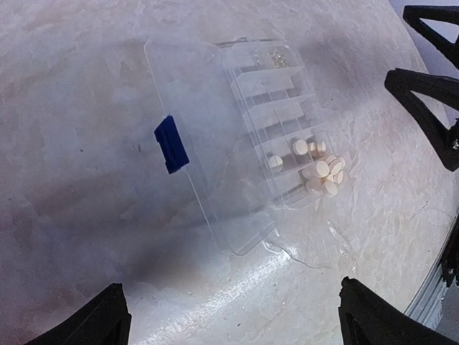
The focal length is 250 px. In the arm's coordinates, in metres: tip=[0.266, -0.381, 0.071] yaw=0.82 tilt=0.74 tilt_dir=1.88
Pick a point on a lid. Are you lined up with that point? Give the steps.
Lid: pixel (220, 162)
Spot straight below the gripper: (191, 270)
Offset right in the picture ≈ 0.021 m
Offset up in the picture ≈ 0.070 m
Picture right, in the arm's axes = (cos(yaw), sin(yaw)) = (cos(0.82), sin(0.82)) = (0.682, 0.731)
Picture up, in the arm's axes = (-sin(yaw), cos(yaw)) = (-0.731, 0.682)
Move = offset right · picture right + offset up · picture up = 0.021 · (0.682, 0.731) + 0.070 · (-0.731, 0.682) = (-0.037, 0.063) m
Goal = tip + move = (0.266, -0.381) + (-0.037, 0.063) = (0.229, -0.318) m
Length of the move = √((-0.037)² + 0.063²) = 0.073 m
Lined up (within 0.02 m)? 0.073 ≥ 0.02, so no
